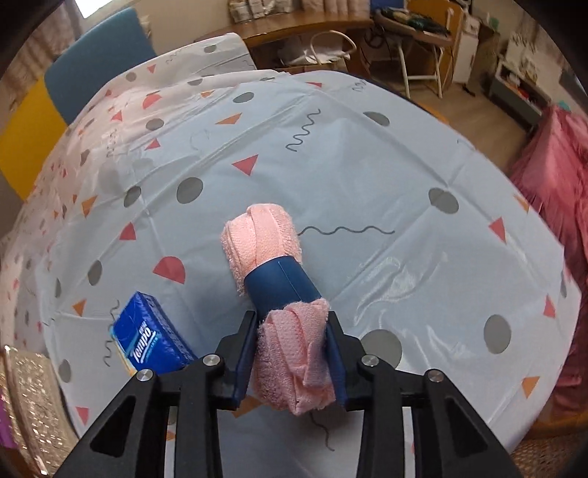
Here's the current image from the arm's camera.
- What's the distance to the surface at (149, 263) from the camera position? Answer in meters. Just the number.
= 0.18
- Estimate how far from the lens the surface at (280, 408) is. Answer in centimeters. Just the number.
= 9
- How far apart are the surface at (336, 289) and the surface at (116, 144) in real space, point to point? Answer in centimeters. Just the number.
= 35
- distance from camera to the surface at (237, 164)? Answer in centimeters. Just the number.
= 21
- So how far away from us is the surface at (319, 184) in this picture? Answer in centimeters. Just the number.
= 18
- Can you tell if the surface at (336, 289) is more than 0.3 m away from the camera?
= no
